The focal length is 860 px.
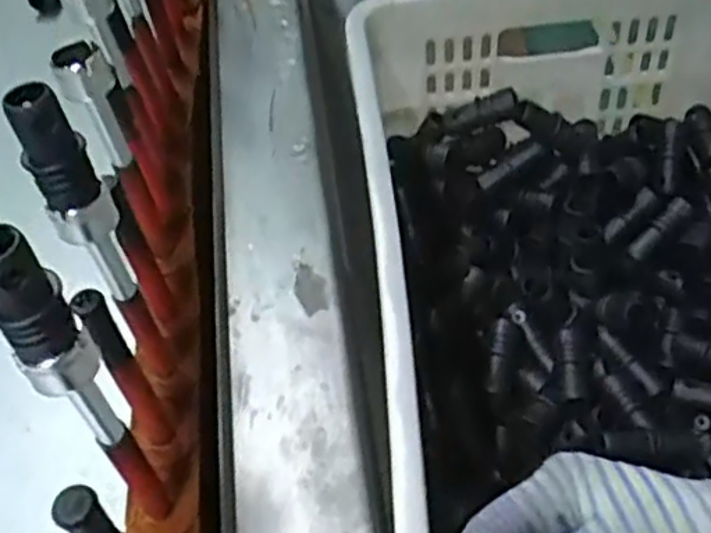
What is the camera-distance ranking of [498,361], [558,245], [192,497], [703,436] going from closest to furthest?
[192,497] → [703,436] → [498,361] → [558,245]

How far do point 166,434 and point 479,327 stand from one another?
0.313 meters

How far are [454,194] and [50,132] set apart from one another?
43.8cm

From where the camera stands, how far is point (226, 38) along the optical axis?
0.968 metres

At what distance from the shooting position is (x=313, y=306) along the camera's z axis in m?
0.669

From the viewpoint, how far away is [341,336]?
25.43 inches

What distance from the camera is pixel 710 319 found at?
726 millimetres

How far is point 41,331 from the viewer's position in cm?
38.9

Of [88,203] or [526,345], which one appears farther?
[526,345]

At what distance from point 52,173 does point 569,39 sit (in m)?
0.532

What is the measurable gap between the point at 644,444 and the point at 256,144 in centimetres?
43.9

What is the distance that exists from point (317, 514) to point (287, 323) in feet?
0.522

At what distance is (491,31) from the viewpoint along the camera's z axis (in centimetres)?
79.4

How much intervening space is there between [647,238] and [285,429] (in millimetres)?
389

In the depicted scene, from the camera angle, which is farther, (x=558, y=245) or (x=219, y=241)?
(x=558, y=245)

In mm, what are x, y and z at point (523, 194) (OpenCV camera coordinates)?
(161, -69, 819)

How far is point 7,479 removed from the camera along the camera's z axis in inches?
23.69

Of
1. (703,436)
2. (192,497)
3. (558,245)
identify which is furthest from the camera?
(558,245)

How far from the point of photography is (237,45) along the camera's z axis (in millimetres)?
954

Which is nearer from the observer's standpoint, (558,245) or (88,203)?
(88,203)

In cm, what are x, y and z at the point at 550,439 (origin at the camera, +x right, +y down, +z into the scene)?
(15.4, 13.6, 68.0)

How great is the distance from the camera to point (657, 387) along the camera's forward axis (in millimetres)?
726

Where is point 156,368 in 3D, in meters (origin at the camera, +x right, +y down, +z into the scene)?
(-0.138, 0.070, 0.606)
